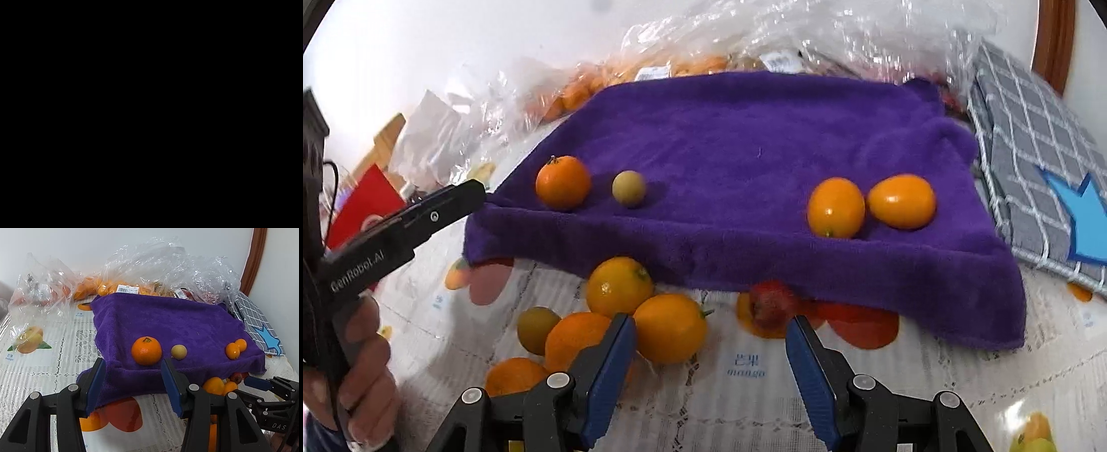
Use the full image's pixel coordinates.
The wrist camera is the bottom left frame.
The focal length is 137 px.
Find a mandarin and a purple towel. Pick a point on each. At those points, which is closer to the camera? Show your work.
Mandarin: pixel (146, 351), depth ≈ 17.7 cm
Purple towel: pixel (169, 323), depth ≈ 29.4 cm
Comparison: 17.7 < 29.4
Closer: mandarin
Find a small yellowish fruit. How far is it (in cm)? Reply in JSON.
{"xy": [178, 351], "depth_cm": 20.4}
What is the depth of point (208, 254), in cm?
43.8
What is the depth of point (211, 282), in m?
0.380
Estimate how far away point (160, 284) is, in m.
0.388
